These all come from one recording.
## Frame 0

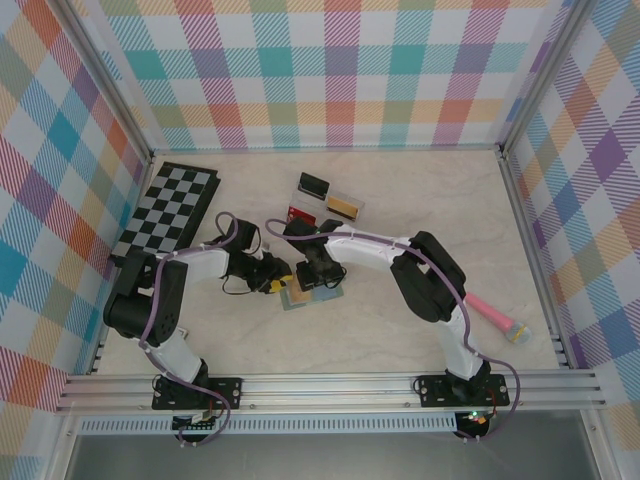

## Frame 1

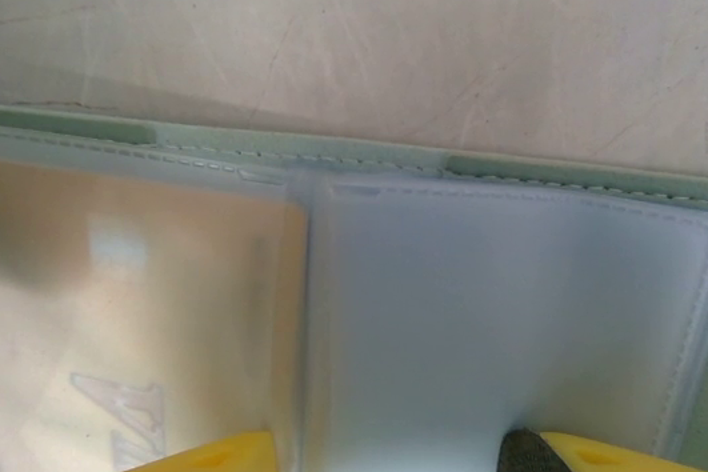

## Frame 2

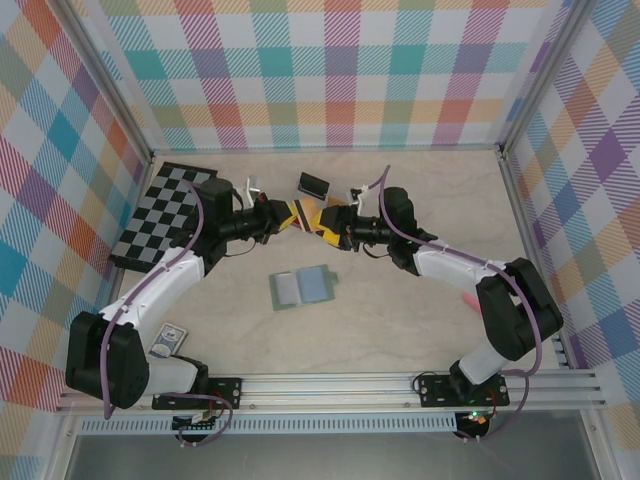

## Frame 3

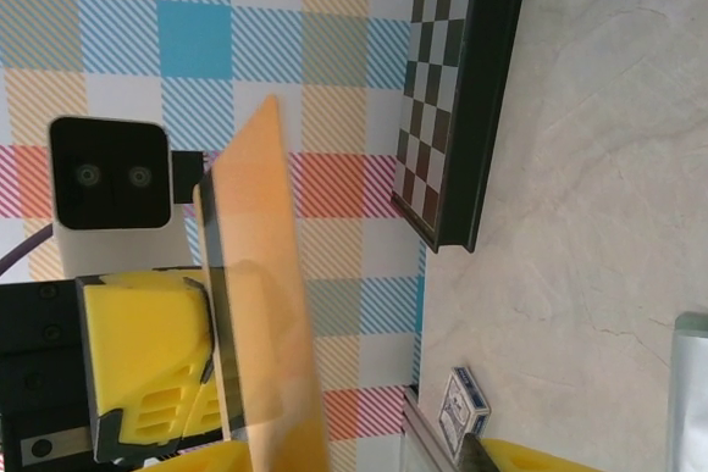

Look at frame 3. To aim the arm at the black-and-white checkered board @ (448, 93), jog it 0.09 m to the right and 0.03 m up.
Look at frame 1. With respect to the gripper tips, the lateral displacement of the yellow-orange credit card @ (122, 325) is 0.05 m to the left.
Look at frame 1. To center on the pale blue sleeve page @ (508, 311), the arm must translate right.
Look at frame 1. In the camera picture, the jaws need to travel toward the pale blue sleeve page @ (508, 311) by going up.
